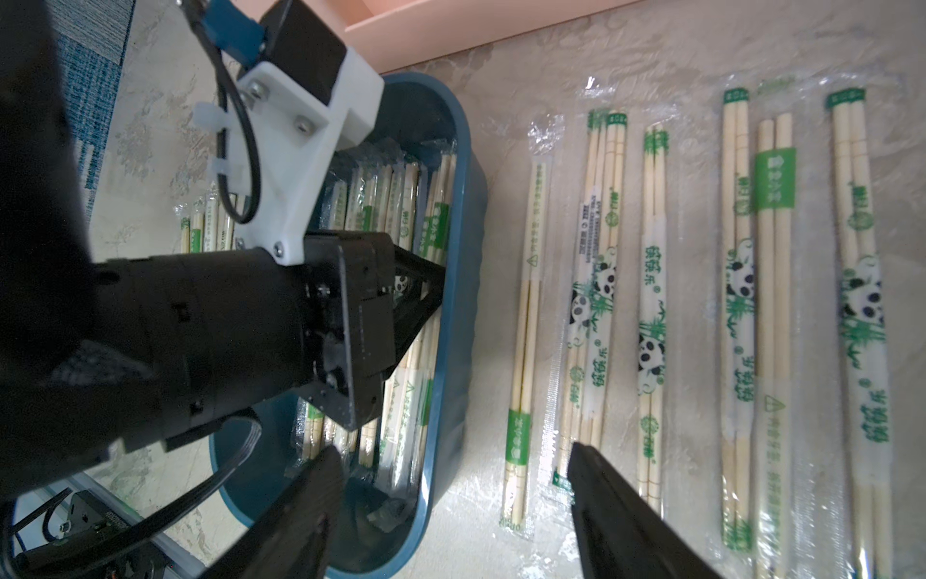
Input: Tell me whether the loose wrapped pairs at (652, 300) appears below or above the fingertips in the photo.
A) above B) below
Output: A)
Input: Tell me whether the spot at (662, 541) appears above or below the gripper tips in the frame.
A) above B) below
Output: B)
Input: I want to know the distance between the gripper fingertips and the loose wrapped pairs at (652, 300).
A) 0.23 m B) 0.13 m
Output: B)
